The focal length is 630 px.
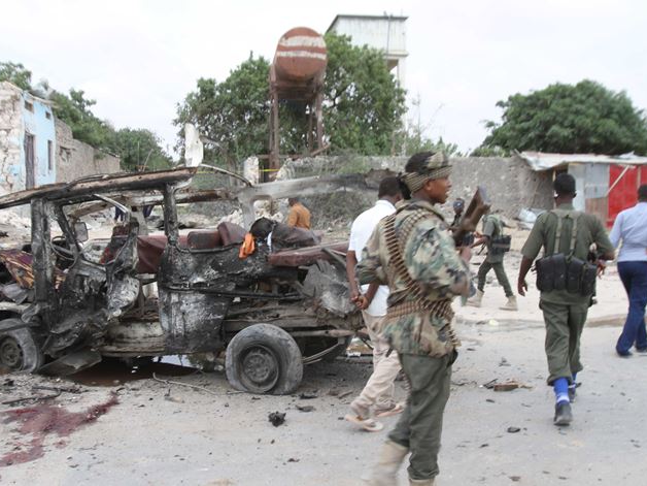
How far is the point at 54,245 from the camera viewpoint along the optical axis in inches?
258

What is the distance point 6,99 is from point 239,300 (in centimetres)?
1668

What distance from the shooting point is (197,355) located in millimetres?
6224

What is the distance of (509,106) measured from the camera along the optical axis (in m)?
30.8

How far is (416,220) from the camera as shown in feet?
9.15

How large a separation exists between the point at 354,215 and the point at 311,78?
5.41 meters

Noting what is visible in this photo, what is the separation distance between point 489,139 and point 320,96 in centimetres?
1352

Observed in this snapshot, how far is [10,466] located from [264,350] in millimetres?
2125

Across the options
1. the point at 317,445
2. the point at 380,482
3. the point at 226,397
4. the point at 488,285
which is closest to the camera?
the point at 380,482

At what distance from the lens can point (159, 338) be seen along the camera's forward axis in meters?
5.78

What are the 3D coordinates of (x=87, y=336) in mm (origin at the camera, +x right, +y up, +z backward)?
(-2222, -882, -5842)

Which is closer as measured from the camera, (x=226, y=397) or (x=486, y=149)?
(x=226, y=397)

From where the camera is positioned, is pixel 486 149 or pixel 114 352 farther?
pixel 486 149

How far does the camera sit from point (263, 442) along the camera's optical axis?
4.16 metres

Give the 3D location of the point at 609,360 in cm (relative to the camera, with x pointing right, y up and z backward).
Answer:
(267, -110, -612)

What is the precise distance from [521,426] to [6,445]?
3.44 m

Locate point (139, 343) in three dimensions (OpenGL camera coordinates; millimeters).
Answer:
(-1717, -934, -5835)

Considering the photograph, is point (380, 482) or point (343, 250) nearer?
point (380, 482)

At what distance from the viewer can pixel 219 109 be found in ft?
84.6

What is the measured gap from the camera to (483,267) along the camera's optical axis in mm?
9269

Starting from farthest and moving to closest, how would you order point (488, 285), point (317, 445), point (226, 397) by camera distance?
1. point (488, 285)
2. point (226, 397)
3. point (317, 445)

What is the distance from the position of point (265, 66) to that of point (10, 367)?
21501 millimetres

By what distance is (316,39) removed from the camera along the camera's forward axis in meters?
19.4
